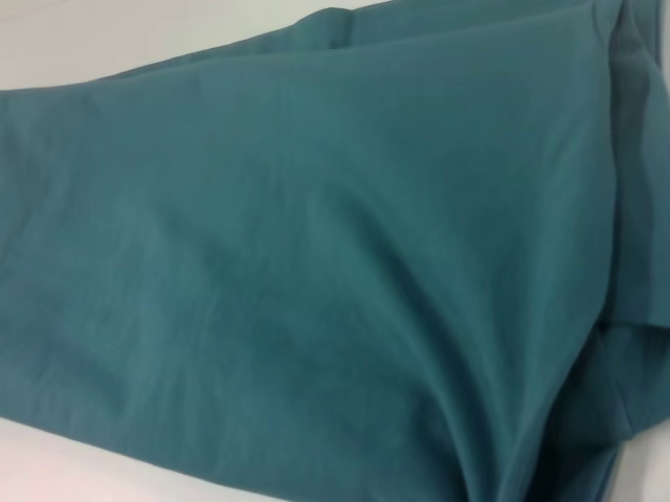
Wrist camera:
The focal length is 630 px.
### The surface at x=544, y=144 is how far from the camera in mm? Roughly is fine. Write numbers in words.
Two hundred fifty-seven millimetres

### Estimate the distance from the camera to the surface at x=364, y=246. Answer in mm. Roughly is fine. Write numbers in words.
Two hundred seventy-four millimetres

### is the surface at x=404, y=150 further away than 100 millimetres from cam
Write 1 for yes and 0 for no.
1

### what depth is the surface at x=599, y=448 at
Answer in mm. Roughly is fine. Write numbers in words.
Two hundred ten millimetres

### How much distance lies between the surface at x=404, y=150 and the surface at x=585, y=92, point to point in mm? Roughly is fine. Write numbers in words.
Seventy-eight millimetres

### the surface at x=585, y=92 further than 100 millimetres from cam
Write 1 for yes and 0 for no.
1

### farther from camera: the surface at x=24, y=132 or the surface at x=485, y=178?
The surface at x=24, y=132

